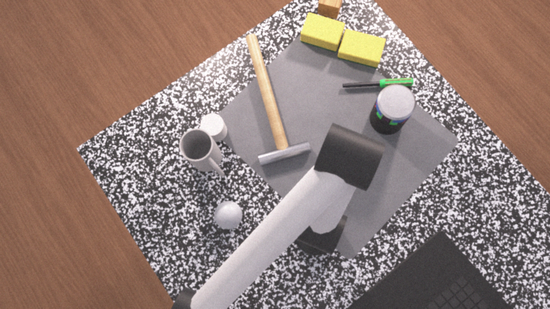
Measured point to point, the sponge at pixel (322, 32) and the screwdriver at pixel (382, 83) are 17.2 cm apart.
The real-world distance between the hammer at pixel (272, 111) and the point at (378, 146) is approximately 39.1 cm.
From the lens, the screwdriver at pixel (382, 83) is about 97.4 cm away.
The estimated depth of the point at (324, 242) from the camera is 75.6 cm.
In camera coordinates, the hammer at pixel (272, 111) has a depth of 96.2 cm.
